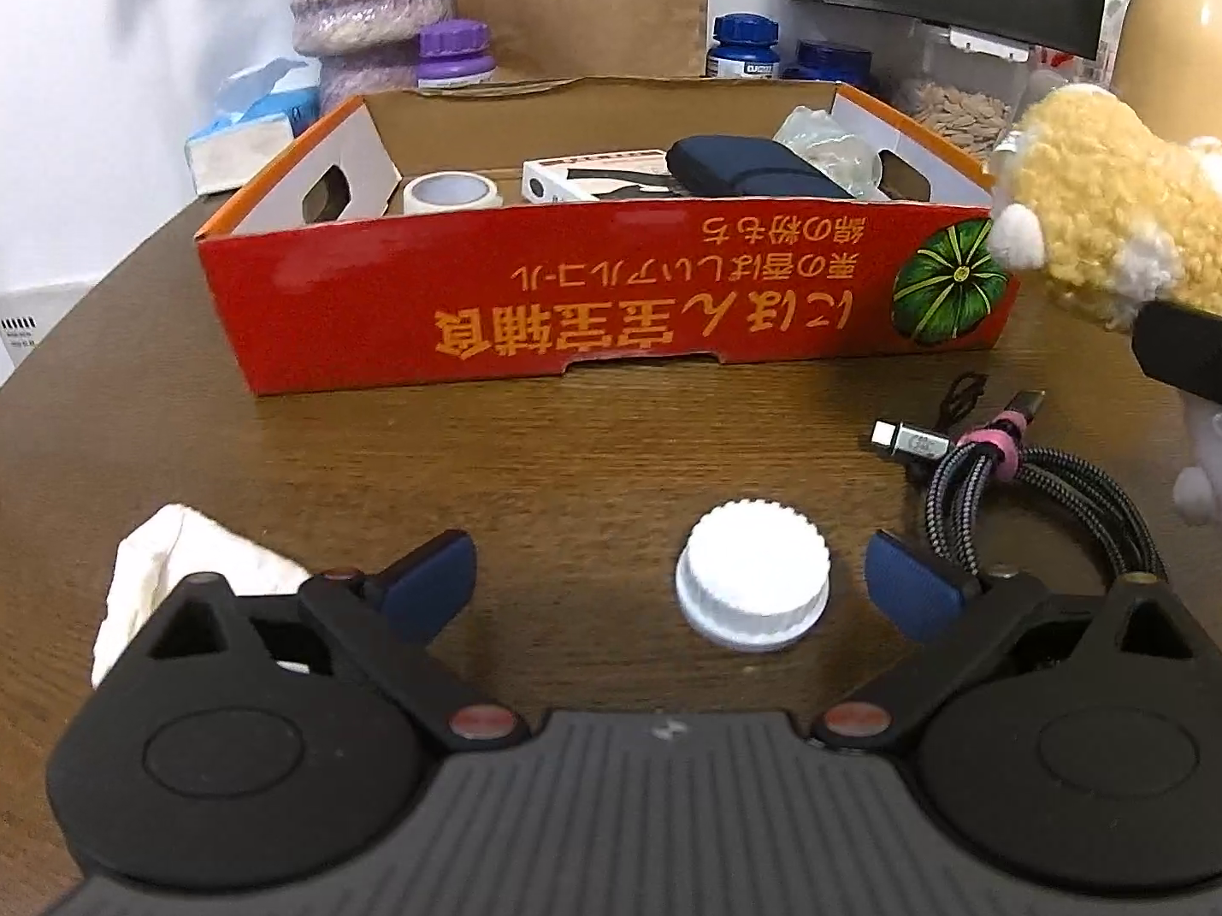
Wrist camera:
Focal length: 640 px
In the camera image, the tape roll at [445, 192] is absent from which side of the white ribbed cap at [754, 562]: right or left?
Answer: Right
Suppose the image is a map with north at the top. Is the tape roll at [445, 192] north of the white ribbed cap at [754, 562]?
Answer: Yes
